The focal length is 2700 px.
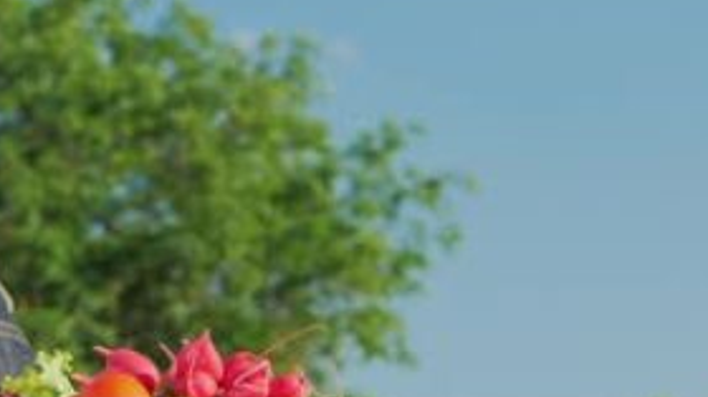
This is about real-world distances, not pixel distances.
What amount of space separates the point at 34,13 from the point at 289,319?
4.47 m

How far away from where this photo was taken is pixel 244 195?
29682 millimetres

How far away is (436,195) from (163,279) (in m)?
3.30

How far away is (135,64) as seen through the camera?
29.7m

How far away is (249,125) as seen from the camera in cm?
3021

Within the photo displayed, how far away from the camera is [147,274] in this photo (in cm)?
2952

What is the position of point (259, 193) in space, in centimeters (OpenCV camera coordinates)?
(-105, -6, 2987)

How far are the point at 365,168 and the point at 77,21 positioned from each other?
3.66m

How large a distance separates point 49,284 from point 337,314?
3.49m

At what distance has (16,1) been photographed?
29.8 m

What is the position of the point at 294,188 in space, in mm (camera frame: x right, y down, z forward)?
(-668, -114, 30444)

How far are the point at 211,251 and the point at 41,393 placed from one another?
85.2ft

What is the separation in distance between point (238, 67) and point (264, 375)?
2729 centimetres

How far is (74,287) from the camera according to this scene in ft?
93.1

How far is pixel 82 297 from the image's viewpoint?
94.0 feet

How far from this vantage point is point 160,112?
29.7 meters

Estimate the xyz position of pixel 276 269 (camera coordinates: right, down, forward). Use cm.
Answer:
(-86, 79, 3014)

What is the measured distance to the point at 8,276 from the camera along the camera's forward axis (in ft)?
93.3
